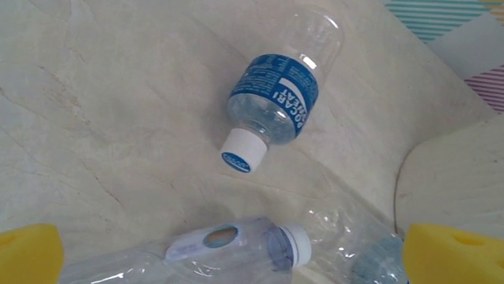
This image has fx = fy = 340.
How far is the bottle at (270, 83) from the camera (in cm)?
26.4
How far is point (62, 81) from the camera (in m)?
0.245
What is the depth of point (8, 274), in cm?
7.2
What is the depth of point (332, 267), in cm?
29.9
